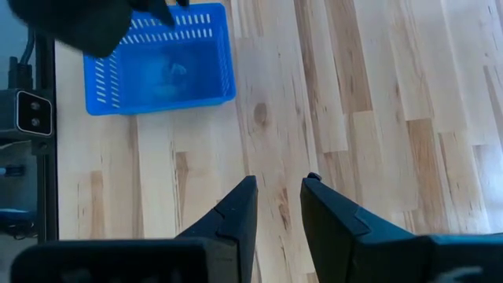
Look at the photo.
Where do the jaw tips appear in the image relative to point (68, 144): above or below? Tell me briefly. The jaw tips appear below point (68, 144) in the image.
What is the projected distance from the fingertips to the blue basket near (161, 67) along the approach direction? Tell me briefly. Roughly 240 mm ahead of the tips.
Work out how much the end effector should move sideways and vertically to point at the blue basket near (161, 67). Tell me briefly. 131 mm left and 32 mm up.
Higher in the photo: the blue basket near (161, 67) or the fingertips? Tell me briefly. In the photo, the blue basket near (161, 67) appears higher than the fingertips.
